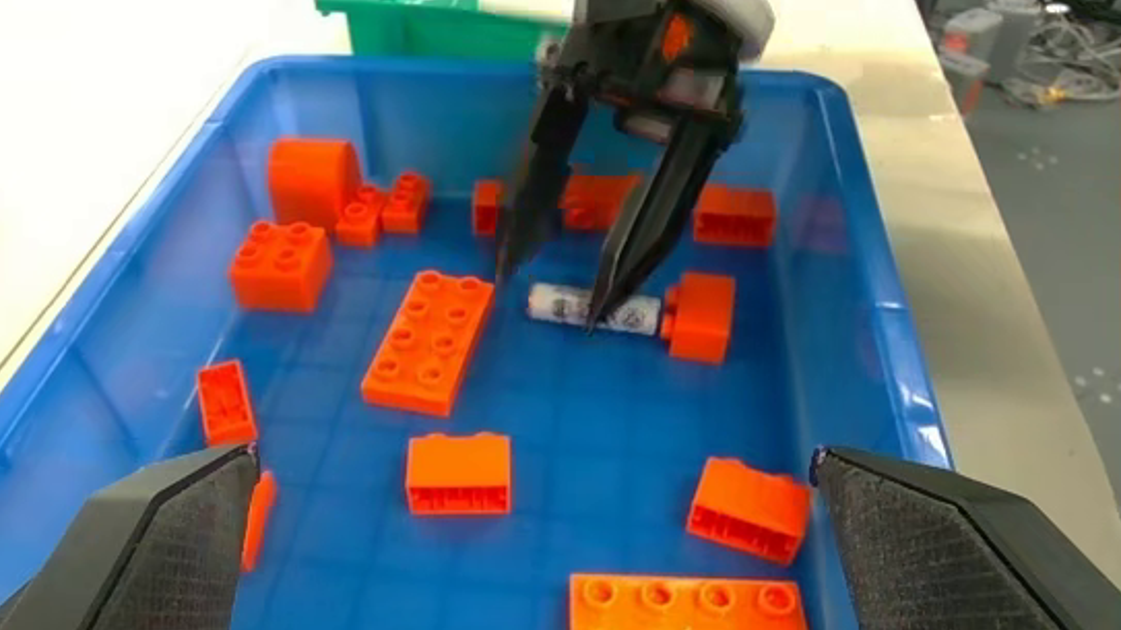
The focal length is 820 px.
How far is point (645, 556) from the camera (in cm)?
23.2
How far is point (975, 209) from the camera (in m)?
0.350
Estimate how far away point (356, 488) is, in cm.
25.4
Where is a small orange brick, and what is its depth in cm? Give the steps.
Location: (696, 317)
Opposite edges: (665, 313), (732, 321)
Size in the image = √((732 − 665)² + (321 − 313)²) = 67 px
Physical size ≈ 2.3 cm
Depth = focal length × physical size ÷ size in the image = 820 × 2.3 ÷ 67 = 28.1 cm
